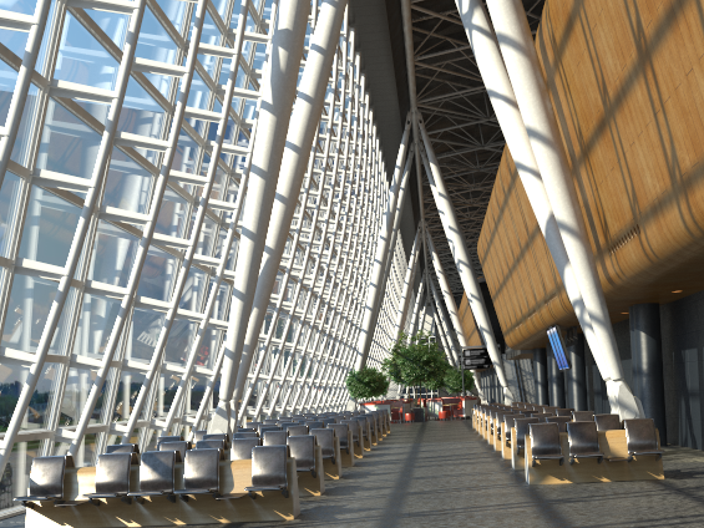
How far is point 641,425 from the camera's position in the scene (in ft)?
51.6

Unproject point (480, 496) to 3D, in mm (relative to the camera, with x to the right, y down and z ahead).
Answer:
(1695, 3060, 14289)

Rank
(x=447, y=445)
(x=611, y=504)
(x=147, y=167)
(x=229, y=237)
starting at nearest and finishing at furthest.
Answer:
(x=611, y=504) → (x=147, y=167) → (x=229, y=237) → (x=447, y=445)

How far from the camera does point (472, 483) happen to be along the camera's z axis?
16.3 m

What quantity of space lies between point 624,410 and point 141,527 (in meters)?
10.7

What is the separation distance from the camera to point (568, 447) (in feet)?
51.7

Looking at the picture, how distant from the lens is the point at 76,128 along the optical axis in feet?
49.4

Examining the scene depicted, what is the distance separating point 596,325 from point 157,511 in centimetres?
1010

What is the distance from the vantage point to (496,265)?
42019 millimetres

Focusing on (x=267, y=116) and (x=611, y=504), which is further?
(x=267, y=116)

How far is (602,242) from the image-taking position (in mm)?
19722

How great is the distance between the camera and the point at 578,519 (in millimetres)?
11264

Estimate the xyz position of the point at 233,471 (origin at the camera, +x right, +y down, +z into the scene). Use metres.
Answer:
(-1.41, 2.47, 12.91)

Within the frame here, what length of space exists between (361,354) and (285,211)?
30906mm

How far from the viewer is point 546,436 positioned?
15.7 metres

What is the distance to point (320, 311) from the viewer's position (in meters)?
46.6

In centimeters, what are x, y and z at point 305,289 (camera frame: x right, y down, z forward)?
(-168, 95, 4011)

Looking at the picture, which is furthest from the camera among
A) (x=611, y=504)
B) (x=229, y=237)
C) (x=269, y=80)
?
(x=229, y=237)

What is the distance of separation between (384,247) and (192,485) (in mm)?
39872

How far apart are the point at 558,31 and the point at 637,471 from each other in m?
7.20

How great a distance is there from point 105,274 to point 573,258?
8318 mm

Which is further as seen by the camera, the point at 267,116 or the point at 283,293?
the point at 283,293

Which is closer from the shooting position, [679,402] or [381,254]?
[679,402]
